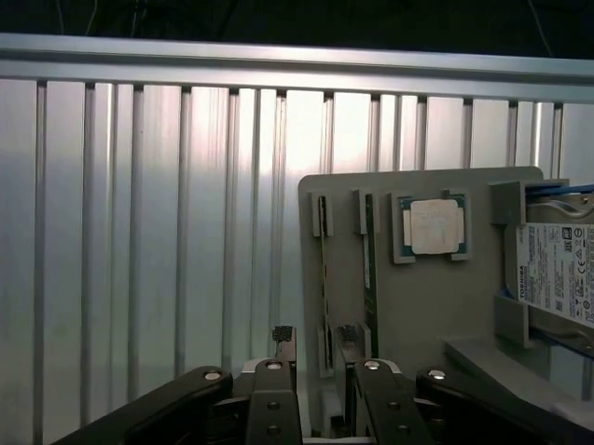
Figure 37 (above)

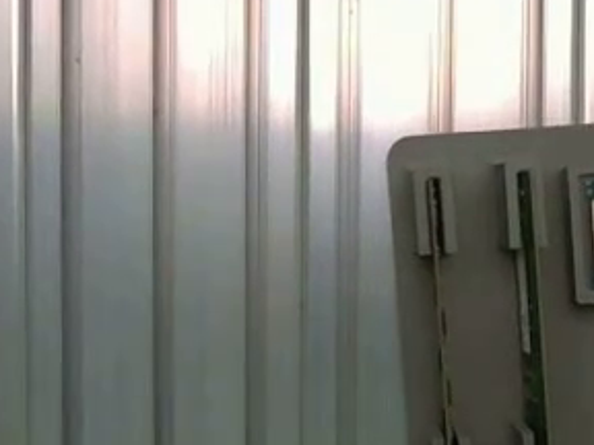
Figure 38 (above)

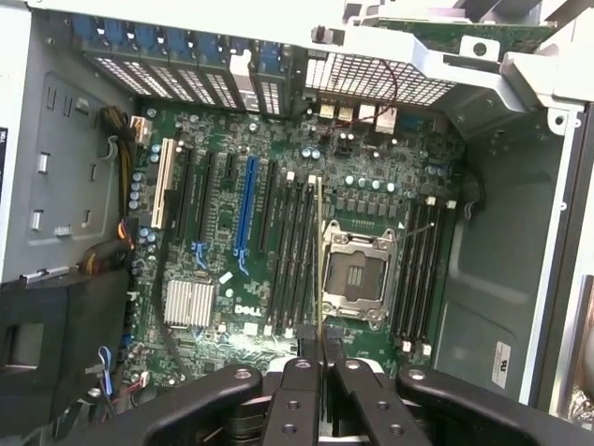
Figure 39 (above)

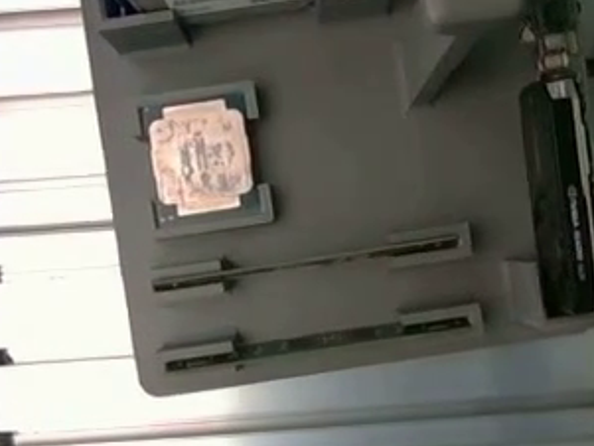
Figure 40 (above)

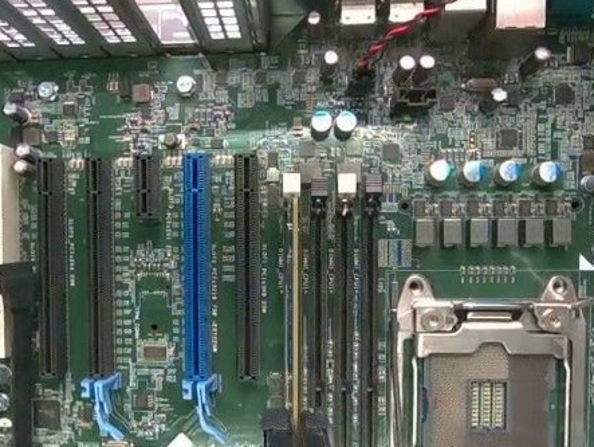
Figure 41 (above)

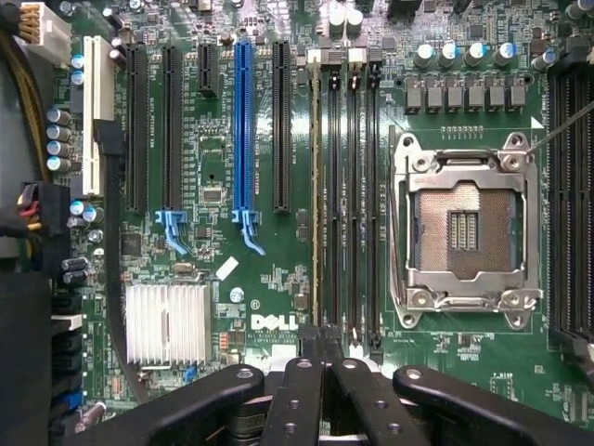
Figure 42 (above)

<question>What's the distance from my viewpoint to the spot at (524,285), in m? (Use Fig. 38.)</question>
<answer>0.326</answer>
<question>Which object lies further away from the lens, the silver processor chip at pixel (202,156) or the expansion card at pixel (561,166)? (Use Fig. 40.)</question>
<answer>silver processor chip</answer>
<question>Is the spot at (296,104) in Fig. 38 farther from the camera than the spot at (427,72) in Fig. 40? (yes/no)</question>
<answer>yes</answer>
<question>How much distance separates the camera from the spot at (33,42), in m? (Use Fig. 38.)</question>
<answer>0.365</answer>
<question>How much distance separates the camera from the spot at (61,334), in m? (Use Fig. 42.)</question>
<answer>0.203</answer>
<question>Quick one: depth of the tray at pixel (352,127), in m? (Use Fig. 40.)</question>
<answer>0.363</answer>
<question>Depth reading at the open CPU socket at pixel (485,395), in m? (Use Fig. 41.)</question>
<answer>0.209</answer>
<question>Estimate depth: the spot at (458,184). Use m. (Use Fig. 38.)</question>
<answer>0.340</answer>
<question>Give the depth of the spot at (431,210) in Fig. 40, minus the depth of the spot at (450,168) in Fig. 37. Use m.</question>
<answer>0.047</answer>
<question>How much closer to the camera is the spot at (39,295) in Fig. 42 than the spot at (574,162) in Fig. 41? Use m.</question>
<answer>0.038</answer>
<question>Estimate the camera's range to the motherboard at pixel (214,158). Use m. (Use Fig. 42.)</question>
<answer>0.203</answer>
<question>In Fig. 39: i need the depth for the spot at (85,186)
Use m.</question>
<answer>0.294</answer>
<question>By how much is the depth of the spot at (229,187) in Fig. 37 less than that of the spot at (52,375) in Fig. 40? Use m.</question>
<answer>0.064</answer>
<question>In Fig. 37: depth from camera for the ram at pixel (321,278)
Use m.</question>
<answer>0.303</answer>
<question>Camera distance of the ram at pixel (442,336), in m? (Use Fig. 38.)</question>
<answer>0.336</answer>
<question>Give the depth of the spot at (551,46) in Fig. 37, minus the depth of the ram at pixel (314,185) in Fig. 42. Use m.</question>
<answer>0.979</answer>
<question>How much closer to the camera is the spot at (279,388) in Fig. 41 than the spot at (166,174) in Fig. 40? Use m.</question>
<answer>0.140</answer>
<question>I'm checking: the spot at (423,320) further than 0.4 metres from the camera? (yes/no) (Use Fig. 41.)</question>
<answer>no</answer>
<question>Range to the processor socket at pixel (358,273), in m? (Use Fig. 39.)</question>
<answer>0.365</answer>
